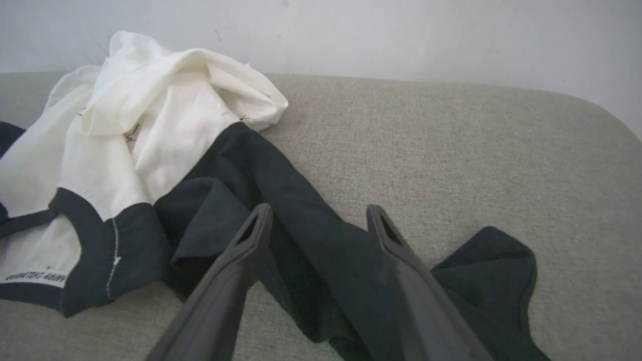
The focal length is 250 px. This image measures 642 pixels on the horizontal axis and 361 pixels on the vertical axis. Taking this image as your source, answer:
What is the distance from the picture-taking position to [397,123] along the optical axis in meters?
0.246

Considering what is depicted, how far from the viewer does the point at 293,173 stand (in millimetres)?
177

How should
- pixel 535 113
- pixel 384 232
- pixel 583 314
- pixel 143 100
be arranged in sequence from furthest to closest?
pixel 535 113, pixel 143 100, pixel 583 314, pixel 384 232

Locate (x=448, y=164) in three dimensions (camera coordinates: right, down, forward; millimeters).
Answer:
(110, -13, 209)

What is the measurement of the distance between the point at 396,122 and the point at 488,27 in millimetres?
243

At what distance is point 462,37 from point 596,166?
9.59 inches

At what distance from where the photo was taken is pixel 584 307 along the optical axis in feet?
0.466

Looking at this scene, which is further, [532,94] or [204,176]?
[532,94]

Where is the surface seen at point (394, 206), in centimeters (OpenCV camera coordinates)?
(5.6, 2.0, 18.3)

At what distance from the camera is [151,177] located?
17.9cm

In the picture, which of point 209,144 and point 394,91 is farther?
point 394,91

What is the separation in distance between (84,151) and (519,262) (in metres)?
0.297

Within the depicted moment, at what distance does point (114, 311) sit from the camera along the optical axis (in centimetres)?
14.4

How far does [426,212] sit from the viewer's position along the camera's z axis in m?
0.180

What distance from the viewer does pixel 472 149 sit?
0.221 metres

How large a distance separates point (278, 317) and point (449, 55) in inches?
16.69

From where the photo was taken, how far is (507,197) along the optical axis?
0.620 ft

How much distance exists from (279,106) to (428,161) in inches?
5.42

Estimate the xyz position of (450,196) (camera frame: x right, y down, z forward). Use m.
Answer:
(0.101, 0.013, 0.189)

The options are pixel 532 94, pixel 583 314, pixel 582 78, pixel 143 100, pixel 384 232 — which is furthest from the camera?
pixel 582 78

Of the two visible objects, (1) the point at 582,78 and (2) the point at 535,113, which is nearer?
(2) the point at 535,113

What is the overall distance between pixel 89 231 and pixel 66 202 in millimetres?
34

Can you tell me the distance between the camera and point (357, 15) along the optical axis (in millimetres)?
356
